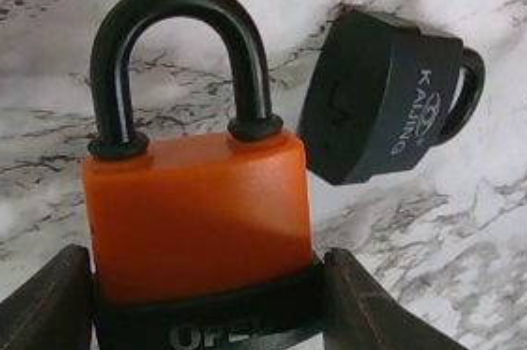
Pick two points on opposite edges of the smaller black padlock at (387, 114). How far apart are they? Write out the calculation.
Real size ≈ 5.5 cm
Edges: (365, 181), (417, 25)
Apparent size = √((417 - 365)² + (181 - 25)²) = 164 px
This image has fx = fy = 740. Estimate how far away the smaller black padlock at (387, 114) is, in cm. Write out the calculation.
Distance from the camera = focal length · real size / apparent size = 740 · 5.5 / 164 = 24.8 cm
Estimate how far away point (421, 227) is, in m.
0.346
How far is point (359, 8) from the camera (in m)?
0.248
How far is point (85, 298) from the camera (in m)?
0.129
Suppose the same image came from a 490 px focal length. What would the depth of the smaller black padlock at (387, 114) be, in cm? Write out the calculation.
Distance from the camera = focal length · real size / apparent size = 490 · 5.5 / 164 = 16.4 cm
